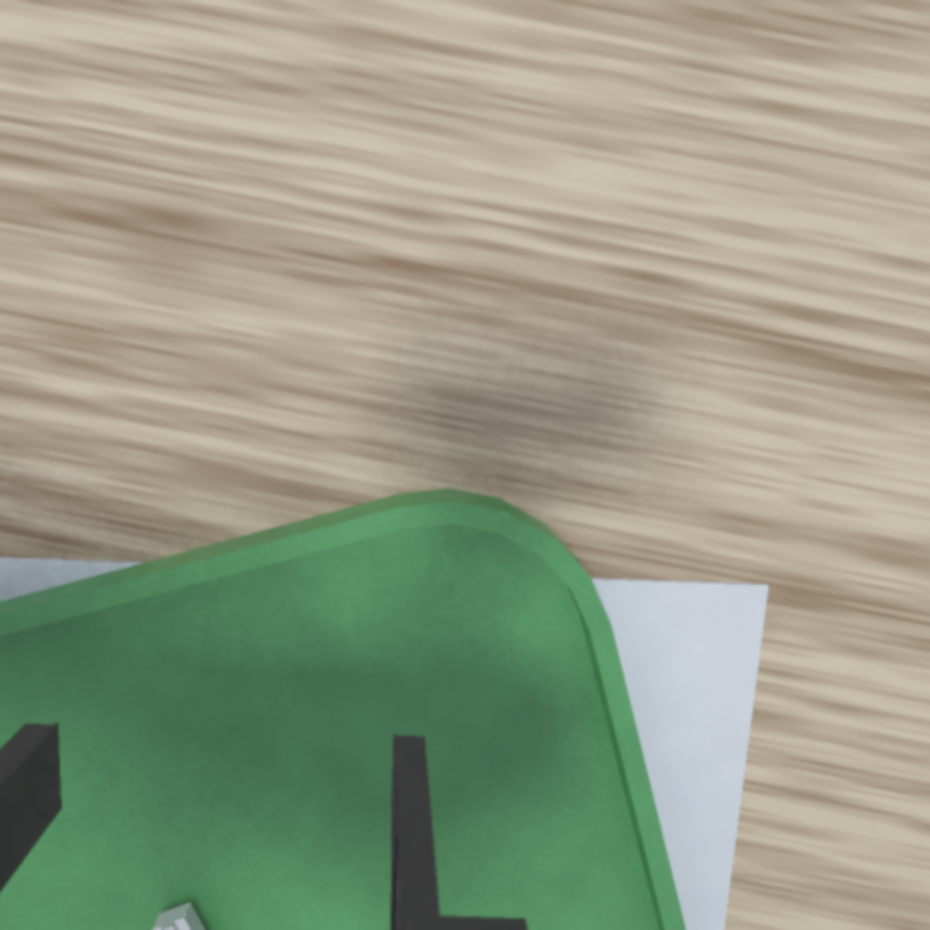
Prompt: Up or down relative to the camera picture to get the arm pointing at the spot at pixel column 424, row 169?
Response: up

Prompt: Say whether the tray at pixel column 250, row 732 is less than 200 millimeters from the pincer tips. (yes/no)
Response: yes

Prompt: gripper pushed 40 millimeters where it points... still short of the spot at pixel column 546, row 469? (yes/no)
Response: yes

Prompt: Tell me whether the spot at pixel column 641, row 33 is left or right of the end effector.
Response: right

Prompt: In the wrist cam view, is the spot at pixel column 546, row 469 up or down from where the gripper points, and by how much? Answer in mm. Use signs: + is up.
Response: 55

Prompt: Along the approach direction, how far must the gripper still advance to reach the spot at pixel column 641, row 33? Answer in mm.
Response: 64

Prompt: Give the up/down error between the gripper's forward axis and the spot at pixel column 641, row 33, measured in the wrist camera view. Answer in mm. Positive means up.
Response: 172

